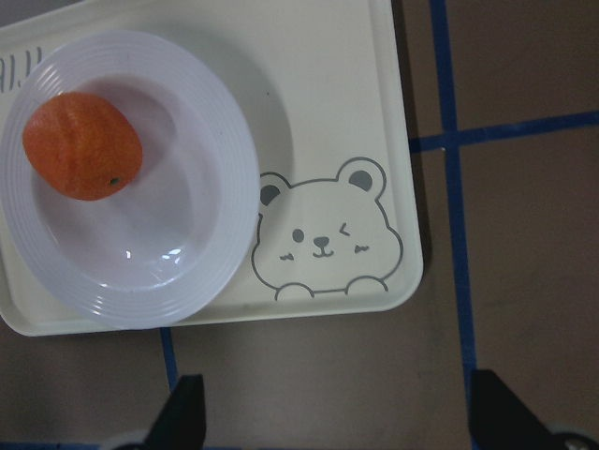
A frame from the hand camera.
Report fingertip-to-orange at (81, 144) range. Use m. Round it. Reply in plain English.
0.23 meters from the fingertips.
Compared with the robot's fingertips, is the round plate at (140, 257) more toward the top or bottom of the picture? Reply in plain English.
The round plate at (140, 257) is closer to the top edge than the robot's fingertips.
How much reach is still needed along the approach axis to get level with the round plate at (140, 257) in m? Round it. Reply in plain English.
0.21 meters in the pointing direction.
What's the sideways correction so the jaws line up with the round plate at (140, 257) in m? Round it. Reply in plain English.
Roughly 0.15 meters to the left for the round plate at (140, 257).
